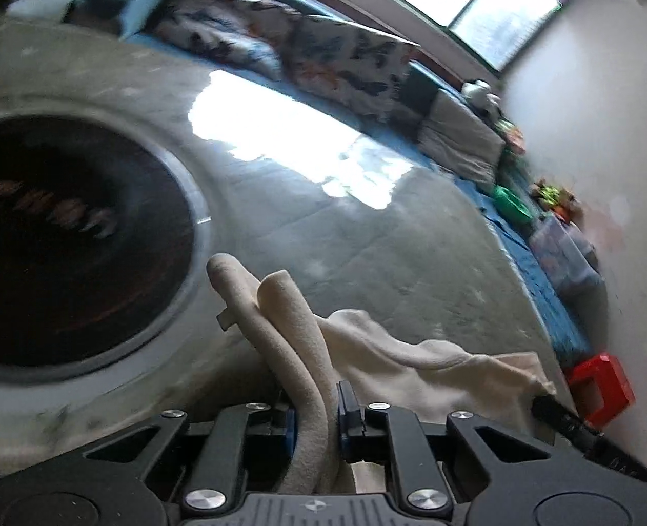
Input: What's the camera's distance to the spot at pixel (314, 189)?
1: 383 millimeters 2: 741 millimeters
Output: 1
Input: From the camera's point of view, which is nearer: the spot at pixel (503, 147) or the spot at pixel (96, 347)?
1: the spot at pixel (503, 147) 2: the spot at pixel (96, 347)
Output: 2
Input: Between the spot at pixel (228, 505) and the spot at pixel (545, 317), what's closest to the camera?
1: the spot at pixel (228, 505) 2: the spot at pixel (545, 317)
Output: 1
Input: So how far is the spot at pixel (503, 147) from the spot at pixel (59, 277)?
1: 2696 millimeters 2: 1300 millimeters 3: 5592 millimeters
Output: 1
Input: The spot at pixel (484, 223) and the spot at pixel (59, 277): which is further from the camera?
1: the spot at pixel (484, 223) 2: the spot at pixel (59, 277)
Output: 1
